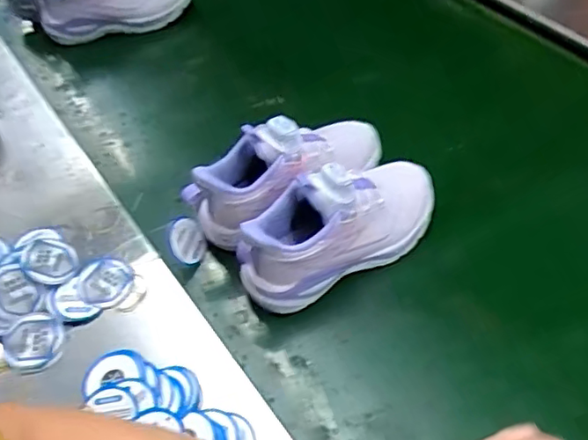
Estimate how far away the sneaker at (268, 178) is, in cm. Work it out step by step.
Opposite edges: (199, 225), (370, 123)
Real size across the view ≈ 19.6 cm
Size in the image = sqrt((370 - 199)^2 + (225 - 123)^2) = 199 px
Focal length ≈ 600 px
Distance from the camera = focal length * real size / size in the image = 600 * 19.6 / 199 = 59.1 cm
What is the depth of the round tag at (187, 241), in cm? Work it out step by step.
Opposite edges: (187, 217), (187, 265)
Real size across the view ≈ 4.6 cm
Size in the image = 265 - 217 = 48 px
Distance from the camera = focal length * real size / size in the image = 600 * 4.6 / 48 = 57.5 cm
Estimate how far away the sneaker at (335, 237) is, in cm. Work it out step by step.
Opposite edges: (239, 275), (430, 176)
Real size across the view ≈ 19.8 cm
Size in the image = sqrt((430 - 239)^2 + (275 - 176)^2) = 215 px
Distance from the camera = focal length * real size / size in the image = 600 * 19.8 / 215 = 55.3 cm
